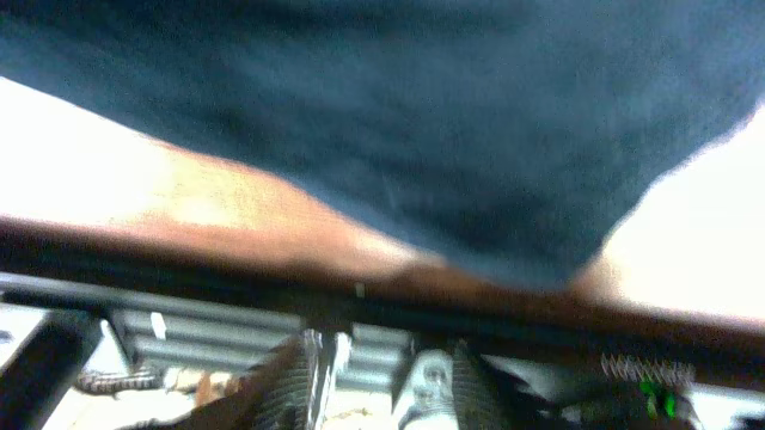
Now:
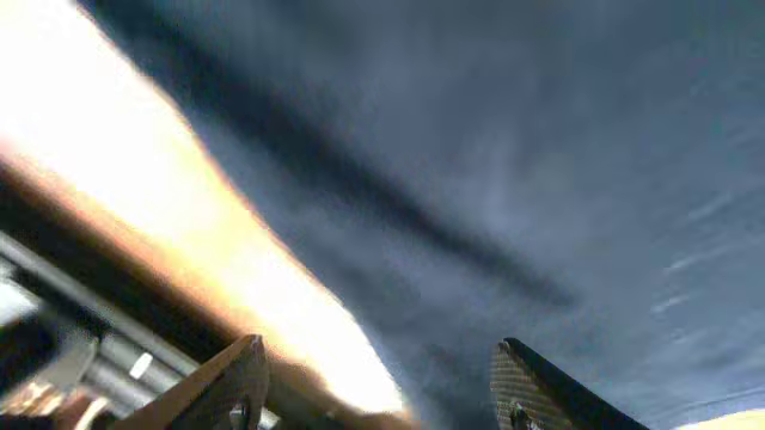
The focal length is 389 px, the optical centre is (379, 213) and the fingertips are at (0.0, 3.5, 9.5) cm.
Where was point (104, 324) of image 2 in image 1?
[103, 306]
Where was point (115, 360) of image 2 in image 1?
[137, 329]
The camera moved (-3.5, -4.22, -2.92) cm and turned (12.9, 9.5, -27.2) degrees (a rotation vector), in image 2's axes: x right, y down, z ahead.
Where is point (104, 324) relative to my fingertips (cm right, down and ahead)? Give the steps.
Match in image 1: (103, 306)
Lens distortion: small
Without the rotation = (103, 306) rotated by (-12.9, -9.5, 27.2) degrees = (-61, 236)
Parallax in x = -61 - 104 = -165 px
Pixels from centre = -61 - 379 = -440 px
Depth = (focal length * move right - pixels from centre * move ahead) / parallax = (389 * (-3.5) - (-440) * (-2.92)) / (-165) = (-1361.5 - 1284.8) / (-165) = -2646.3 / (-165) = 16.0 cm
Right of the camera = (x - centre x) * depth / focal length = (104 - 379) * 16.0 / 389 = -11.3 cm
Down from the camera = (y - centre y) * depth / focal length = (324 - 213) * 16.0 / 389 = 4.6 cm
Offset = (right, down, depth) - fingertips = (-11.3, 4.6, 16.0) - (0.0, 3.5, 9.5) = (-11.3, 1.1, 6.5) cm
Between the fingers? no
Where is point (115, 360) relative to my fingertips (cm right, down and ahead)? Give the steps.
Match in image 1: (137, 329)
Lens distortion: small
Without the rotation = (137, 329) rotated by (-12.9, -9.5, 27.2) degrees = (-40, 280)
Parallax in x = -40 - 115 = -155 px
Pixels from centre = -40 - 379 = -419 px
Depth = (focal length * move right - pixels from centre * move ahead) / parallax = (389 * (-3.5) - (-419) * (-2.92)) / (-155) = (-1361.5 - 1223.48) / (-155) = -2584.98 / (-155) = 16.7 cm
Right of the camera = (x - centre x) * depth / focal length = (115 - 379) * 16.7 / 389 = -11.3 cm
Down from the camera = (y - centre y) * depth / focal length = (360 - 213) * 16.7 / 389 = 6.3 cm
Offset = (right, down, depth) - fingertips = (-11.3, 6.3, 16.7) - (0.0, 3.5, 9.5) = (-11.3, 2.8, 7.2) cm
Between the fingers? no
